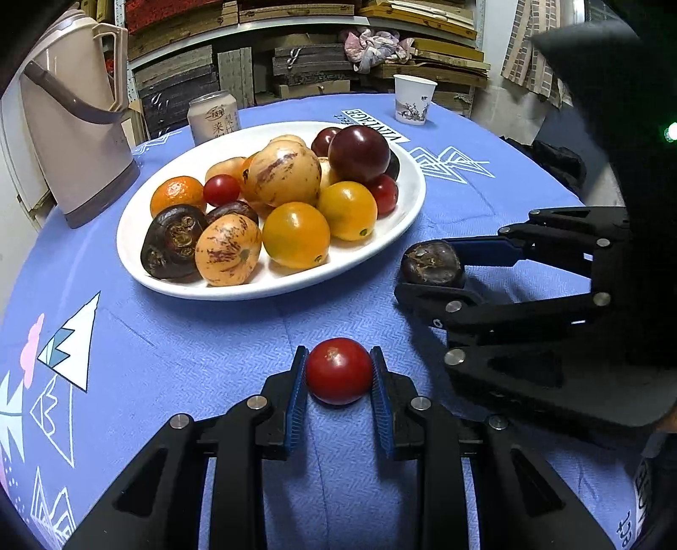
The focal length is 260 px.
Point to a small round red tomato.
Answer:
(338, 370)

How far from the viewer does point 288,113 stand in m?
0.393

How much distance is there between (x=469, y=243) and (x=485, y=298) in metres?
0.042

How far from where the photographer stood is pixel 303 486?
3.61 inches

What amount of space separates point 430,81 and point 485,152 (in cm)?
16.5

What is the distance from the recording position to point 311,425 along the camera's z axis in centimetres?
11.0

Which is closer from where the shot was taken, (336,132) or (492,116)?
(336,132)

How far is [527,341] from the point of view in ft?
0.244

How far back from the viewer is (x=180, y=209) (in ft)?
0.415

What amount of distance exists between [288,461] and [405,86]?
0.469 m

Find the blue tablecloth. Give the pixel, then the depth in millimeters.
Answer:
[177,339], 135 millimeters

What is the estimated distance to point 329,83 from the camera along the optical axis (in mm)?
989

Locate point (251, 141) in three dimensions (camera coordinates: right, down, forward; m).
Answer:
(-0.103, -0.173, 0.259)

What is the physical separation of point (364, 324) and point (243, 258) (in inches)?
2.92

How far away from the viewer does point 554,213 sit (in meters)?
0.109

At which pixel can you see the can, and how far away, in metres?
[213,116], 0.228 metres

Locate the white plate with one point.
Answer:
[406,212]

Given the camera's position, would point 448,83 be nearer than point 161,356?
No

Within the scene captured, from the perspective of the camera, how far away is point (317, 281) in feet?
0.399

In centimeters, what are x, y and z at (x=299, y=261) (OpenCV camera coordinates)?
(-2.1, -1.4, 13.7)

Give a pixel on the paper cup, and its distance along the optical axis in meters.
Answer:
(414, 100), 0.325 meters

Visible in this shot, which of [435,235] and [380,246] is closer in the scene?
[380,246]
